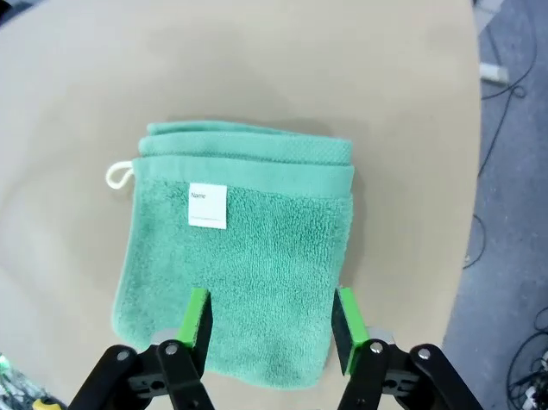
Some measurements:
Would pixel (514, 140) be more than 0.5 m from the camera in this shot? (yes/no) Yes
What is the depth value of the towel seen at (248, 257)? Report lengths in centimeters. 21
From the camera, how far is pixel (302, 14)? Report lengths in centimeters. 22
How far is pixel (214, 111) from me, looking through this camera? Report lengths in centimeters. 24
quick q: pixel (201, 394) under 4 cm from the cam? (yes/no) No
